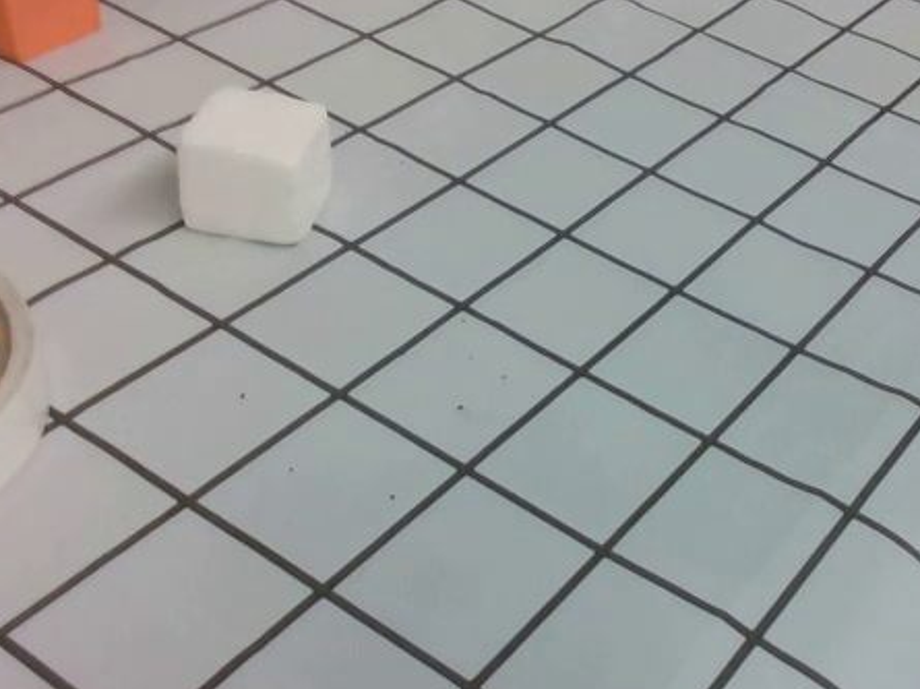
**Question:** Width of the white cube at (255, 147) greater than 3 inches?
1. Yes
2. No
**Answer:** 2. No

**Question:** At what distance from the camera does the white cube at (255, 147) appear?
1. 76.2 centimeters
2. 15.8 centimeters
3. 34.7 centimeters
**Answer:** 3. 34.7 centimeters

